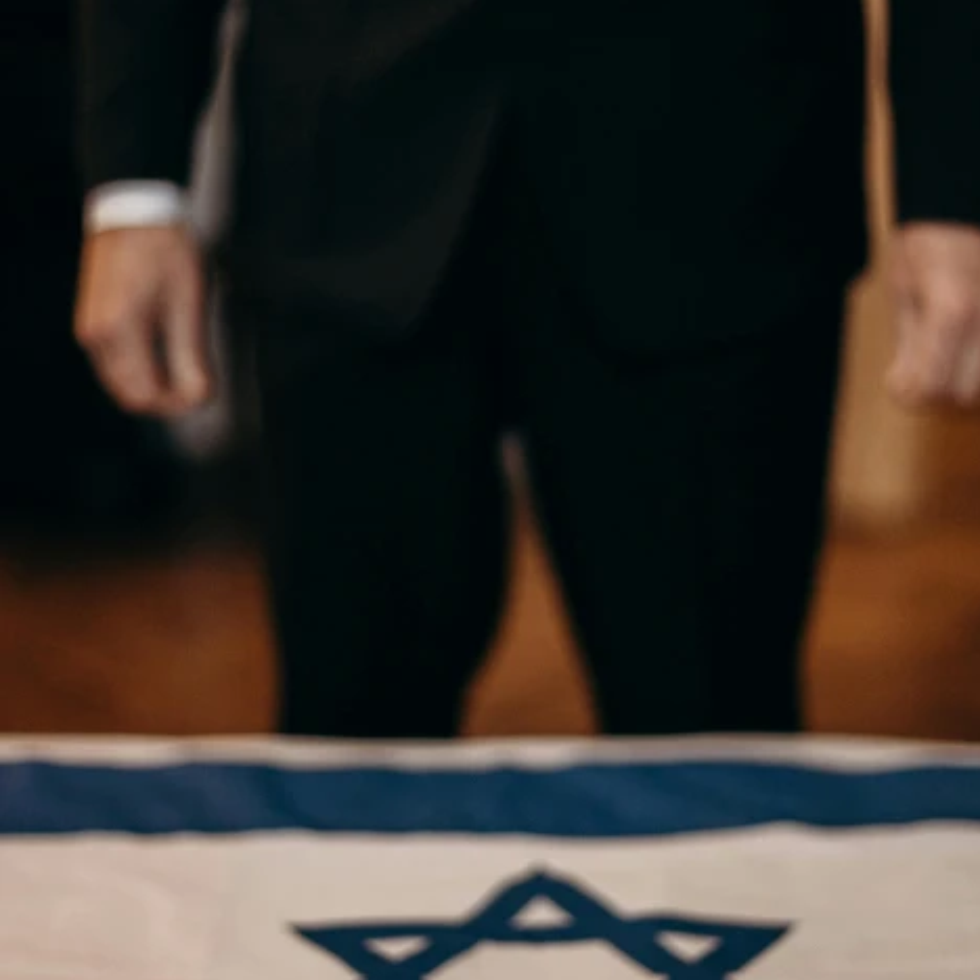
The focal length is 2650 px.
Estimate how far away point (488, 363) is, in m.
2.08
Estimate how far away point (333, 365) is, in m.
2.07
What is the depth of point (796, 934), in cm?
168.6
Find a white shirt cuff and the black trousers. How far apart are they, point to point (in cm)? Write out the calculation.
White shirt cuff: at (135, 206), depth ≈ 201.9 cm
Black trousers: at (602, 478), depth ≈ 207.4 cm
Gap across the image ≈ 41.2 cm
Depth gap = 207.4 − 201.9 = 5.5 cm
Straight-line distance = √(gap across the image² + depth gap²) = √(41.2² + 5.5²) = 41.6 cm
